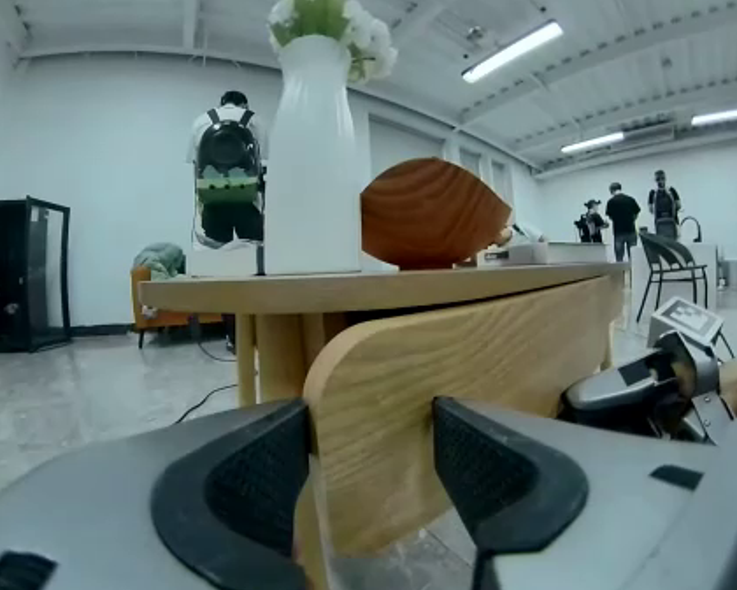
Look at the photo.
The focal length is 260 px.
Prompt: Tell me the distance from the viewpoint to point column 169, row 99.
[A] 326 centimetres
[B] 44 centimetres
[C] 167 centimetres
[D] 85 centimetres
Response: [C] 167 centimetres

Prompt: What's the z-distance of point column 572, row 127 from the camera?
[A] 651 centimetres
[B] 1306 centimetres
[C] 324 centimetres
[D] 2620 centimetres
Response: [C] 324 centimetres

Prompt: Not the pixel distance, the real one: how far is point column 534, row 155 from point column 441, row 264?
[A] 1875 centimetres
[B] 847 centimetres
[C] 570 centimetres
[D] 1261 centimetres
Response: [C] 570 centimetres

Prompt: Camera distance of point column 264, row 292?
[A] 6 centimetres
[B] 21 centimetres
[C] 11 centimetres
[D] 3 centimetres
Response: [C] 11 centimetres

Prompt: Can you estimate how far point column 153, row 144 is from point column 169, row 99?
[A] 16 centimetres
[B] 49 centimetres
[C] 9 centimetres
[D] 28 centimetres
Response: [B] 49 centimetres

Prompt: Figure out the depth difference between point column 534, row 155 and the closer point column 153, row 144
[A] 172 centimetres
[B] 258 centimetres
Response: [B] 258 centimetres

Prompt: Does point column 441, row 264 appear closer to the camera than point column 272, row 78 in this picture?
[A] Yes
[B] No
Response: [A] Yes

